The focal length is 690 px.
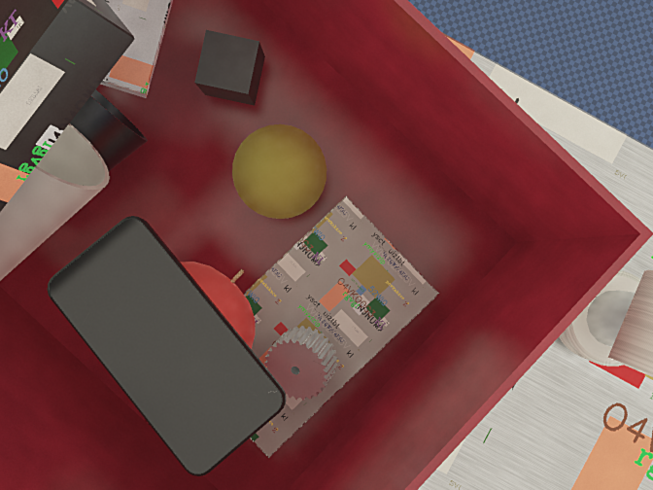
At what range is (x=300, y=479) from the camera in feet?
1.672

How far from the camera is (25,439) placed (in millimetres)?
387

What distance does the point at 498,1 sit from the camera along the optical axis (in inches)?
53.89

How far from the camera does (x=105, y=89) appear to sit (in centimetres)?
53.0

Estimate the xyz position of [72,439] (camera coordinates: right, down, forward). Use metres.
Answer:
(-0.153, 0.117, 0.424)

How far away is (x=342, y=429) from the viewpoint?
1.718ft

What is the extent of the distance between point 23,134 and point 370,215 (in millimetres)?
269

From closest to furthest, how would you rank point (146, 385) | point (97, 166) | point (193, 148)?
point (146, 385)
point (97, 166)
point (193, 148)

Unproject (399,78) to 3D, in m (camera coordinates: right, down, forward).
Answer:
(0.043, -0.098, 0.406)

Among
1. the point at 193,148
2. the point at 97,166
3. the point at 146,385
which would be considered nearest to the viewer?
the point at 146,385

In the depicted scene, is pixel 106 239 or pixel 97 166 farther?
pixel 97 166

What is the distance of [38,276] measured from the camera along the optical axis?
529 mm

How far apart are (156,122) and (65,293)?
0.575ft

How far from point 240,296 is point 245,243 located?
0.094 meters

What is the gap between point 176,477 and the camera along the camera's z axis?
1.600ft

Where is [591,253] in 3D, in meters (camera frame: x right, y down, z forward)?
(0.134, 0.004, 0.345)

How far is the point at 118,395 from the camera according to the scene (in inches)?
20.75

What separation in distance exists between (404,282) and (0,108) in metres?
0.280

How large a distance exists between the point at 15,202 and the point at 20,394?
119 millimetres

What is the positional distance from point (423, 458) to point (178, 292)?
0.169m

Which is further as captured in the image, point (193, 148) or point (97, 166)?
point (193, 148)

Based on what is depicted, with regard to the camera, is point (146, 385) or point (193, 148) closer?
point (146, 385)

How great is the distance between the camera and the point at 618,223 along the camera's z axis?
0.317 m
